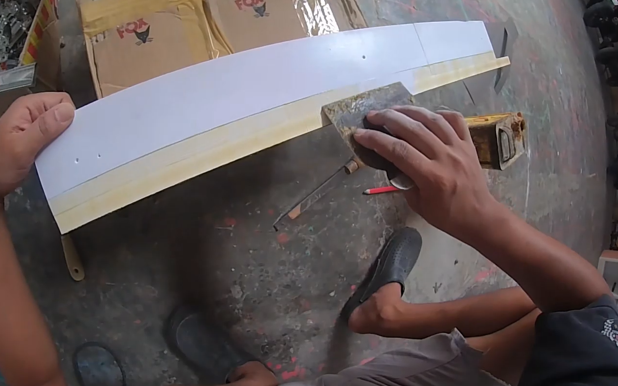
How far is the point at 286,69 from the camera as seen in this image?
0.939 feet

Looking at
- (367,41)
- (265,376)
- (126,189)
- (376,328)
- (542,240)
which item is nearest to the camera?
(126,189)

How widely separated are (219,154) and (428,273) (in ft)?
2.48

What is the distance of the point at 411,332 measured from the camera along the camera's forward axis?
0.50 metres

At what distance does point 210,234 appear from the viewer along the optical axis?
53.8 cm

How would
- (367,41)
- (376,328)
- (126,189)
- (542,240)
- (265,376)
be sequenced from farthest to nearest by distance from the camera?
1. (376,328)
2. (265,376)
3. (367,41)
4. (542,240)
5. (126,189)

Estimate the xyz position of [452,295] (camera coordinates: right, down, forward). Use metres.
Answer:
(0.480, 0.354, 0.881)

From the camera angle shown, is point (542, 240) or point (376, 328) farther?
point (376, 328)

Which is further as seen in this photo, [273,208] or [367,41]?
[273,208]

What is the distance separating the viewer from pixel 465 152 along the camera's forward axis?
0.26m

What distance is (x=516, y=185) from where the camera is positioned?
1.04 m

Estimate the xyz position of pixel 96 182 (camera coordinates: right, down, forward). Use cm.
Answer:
(-18.7, -0.6, 21.4)

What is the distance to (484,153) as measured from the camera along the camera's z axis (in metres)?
0.56

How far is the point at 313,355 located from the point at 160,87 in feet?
2.16

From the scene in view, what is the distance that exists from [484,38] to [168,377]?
0.94 m

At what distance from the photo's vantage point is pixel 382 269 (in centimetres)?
65.9

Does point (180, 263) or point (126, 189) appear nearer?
point (126, 189)

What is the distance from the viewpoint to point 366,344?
2.376 feet

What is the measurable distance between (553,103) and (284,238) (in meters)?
1.78

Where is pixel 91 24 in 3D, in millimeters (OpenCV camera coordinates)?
(-218, -162, 201)

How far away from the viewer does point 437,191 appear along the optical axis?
0.26m

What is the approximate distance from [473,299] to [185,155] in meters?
0.52

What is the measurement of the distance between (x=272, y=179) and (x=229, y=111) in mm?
322
